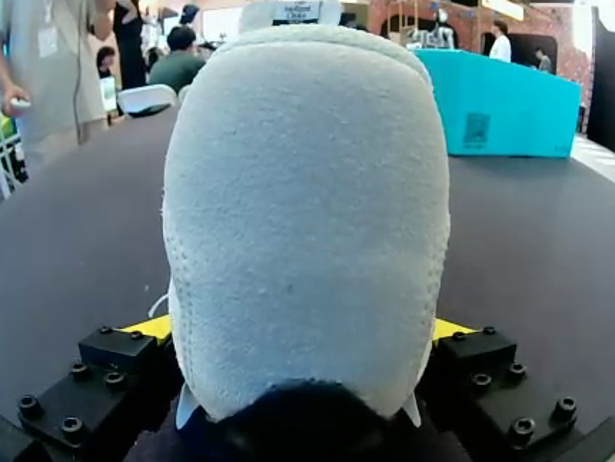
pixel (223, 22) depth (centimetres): 480
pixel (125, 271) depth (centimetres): 18
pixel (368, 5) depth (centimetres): 514
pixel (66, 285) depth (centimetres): 16
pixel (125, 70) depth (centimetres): 191
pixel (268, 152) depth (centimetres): 5
